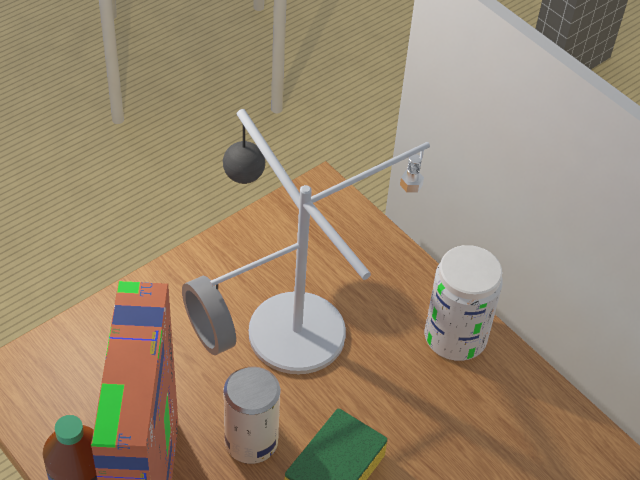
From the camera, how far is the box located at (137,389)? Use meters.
1.24 metres

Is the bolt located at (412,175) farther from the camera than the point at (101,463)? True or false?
true

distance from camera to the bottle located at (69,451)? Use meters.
1.35 metres

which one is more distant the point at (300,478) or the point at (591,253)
the point at (591,253)

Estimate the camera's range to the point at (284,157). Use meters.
2.89 metres

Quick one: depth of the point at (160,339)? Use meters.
1.28 metres

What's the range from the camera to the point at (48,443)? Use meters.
1.37 metres

